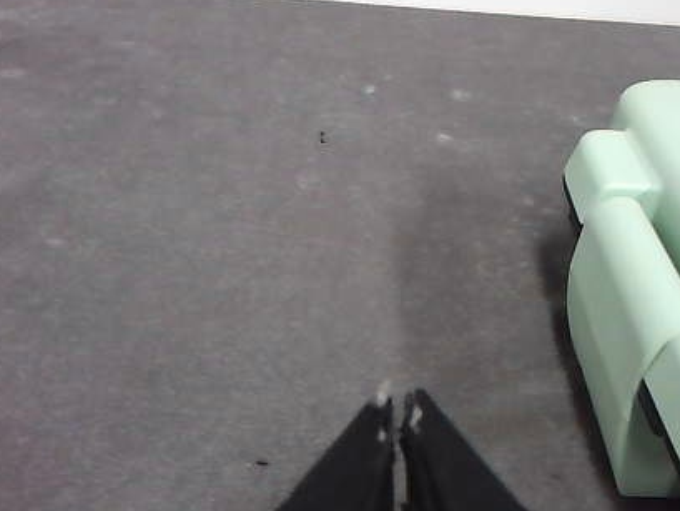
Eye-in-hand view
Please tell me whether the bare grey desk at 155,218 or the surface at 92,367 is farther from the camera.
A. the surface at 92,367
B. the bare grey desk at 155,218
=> B
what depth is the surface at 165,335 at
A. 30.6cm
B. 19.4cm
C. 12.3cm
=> A
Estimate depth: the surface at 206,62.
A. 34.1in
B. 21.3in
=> B
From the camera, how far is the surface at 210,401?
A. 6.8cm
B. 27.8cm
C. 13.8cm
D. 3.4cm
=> B
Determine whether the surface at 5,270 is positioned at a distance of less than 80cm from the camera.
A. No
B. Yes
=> B
